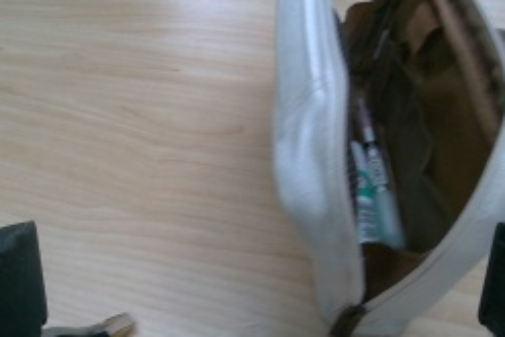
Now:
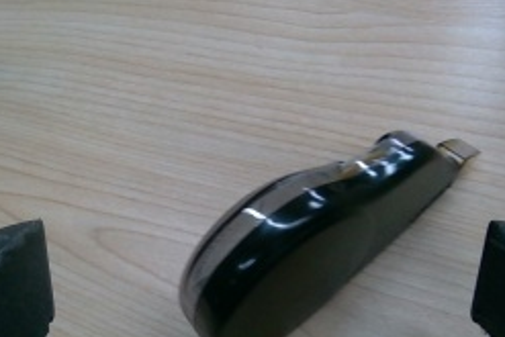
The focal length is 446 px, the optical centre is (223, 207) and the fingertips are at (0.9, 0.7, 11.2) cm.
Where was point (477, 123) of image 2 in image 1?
[147, 298]
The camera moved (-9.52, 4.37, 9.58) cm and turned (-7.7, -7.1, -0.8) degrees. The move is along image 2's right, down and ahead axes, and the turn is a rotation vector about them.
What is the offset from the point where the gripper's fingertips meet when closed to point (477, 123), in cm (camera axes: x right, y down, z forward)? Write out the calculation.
In image 1: (147, 298)
Lens distortion: small
Without the rotation = (147, 298) rotated by (7.7, 7.1, 0.8) degrees = (203, 235)
Disparity in x = 203 - 477 = -274 px
Pixels from centre = 203 - 223 = -20 px
Depth = (focal length * move right - pixels from centre * move ahead) / disparity = (446 * (-9.52) - (-20) * 9.58) / (-274) = (-4245.92 - (-191.6)) / (-274) = -4054.32 / (-274) = 14.8 cm
Right of the camera = (x - centre x) * depth / focal length = (477 - 223) * 14.8 / 446 = 8.4 cm
Down from the camera = (y - centre y) * depth / focal length = (123 - 207) * 14.8 / 446 = -2.8 cm
From the fingertips = (right, down, depth) - fingertips = (8.4, -2.8, 14.8) - (0.9, 0.7, 11.2) = (7.5, -3.5, 3.6) cm
Would closing now pinch that exact spot? no
